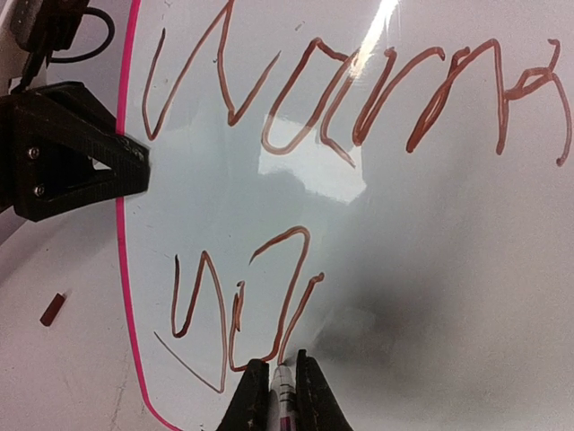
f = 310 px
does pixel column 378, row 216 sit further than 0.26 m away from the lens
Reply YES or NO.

NO

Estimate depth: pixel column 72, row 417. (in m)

0.202 m.

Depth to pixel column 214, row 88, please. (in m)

I'd estimate 0.115 m.

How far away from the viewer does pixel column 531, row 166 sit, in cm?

Its depth is about 8.3 cm.

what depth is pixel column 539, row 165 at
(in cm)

8.2 cm.

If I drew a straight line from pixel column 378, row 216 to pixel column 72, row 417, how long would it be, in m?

Roughly 0.314 m in a straight line.

